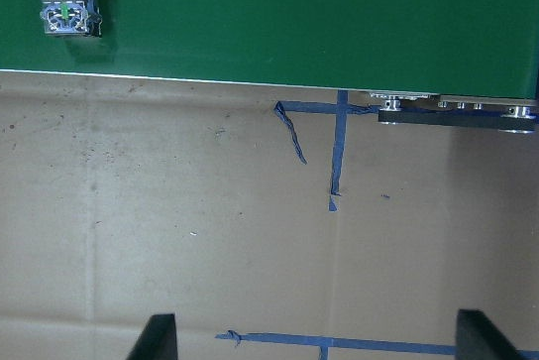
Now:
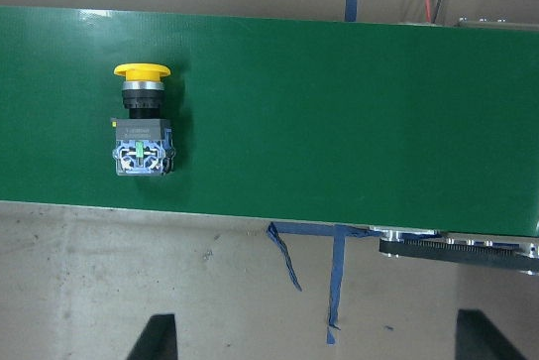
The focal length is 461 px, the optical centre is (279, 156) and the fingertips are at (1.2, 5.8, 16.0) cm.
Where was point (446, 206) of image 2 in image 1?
[438, 68]
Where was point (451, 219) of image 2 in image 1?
[443, 81]
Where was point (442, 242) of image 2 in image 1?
[435, 109]
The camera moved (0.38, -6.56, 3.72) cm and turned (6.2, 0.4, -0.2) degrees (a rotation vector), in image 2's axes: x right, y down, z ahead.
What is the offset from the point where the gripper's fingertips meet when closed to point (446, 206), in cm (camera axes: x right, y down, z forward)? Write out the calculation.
In image 1: (438, 68)
Lens distortion: small
Corrected for the turn = (438, 68) rotated by (-6.2, -0.4, 0.2) degrees = (432, 120)
Shift in y = 120 - 206 = -86 px
Pixels from centre = 120 - 156 = -36 px
Depth = (focal length * move down - pixels from centre * move ahead) / shift = (461 * (-6.56) - (-36) * 3.72) / (-86) = (-3024.16 - (-133.92)) / (-86) = -2890.24 / (-86) = 33.6 cm
Right of the camera = (x - centre x) * depth / focal length = (446 - 279) * 33.6 / 461 = 12.2 cm
Down from the camera = (y - centre y) * depth / focal length = (206 - 156) * 33.6 / 461 = 3.6 cm
Offset = (right, down, depth) - fingertips = (12.2, 3.6, 33.6) - (1.2, 5.8, 16.0) = (11.0, -2.2, 17.6) cm
Between the fingers? no
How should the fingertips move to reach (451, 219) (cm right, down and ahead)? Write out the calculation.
In image 1: (443, 81)
Lens distortion: small
Corrected for the turn = (443, 81) rotated by (-6.2, -0.4, 0.2) degrees = (438, 132)
Shift in y = 132 - 219 = -87 px
Pixels from centre = 132 - 156 = -24 px
Depth = (focal length * move down - pixels from centre * move ahead) / shift = (461 * (-6.56) - (-24) * 3.72) / (-87) = (-3024.16 - (-89.28)) / (-87) = -2934.88 / (-87) = 33.7 cm
Right of the camera = (x - centre x) * depth / focal length = (451 - 279) * 33.7 / 461 = 12.6 cm
Down from the camera = (y - centre y) * depth / focal length = (219 - 156) * 33.7 / 461 = 4.6 cm
Offset = (right, down, depth) - fingertips = (12.6, 4.6, 33.7) - (1.2, 5.8, 16.0) = (11.4, -1.2, 17.7) cm
Between the fingers? no
